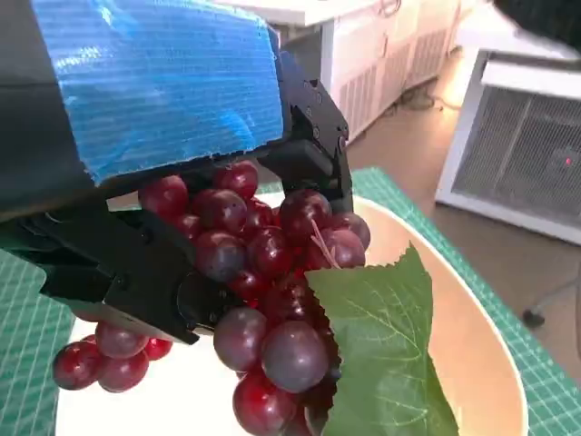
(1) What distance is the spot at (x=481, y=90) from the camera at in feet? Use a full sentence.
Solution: The distance between the lens and the spot at (x=481, y=90) is 4.3 ft.
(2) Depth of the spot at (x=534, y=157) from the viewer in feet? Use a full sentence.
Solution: The camera is separated from the spot at (x=534, y=157) by 4.4 ft.
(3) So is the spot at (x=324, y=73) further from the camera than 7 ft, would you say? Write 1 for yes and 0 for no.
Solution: 0
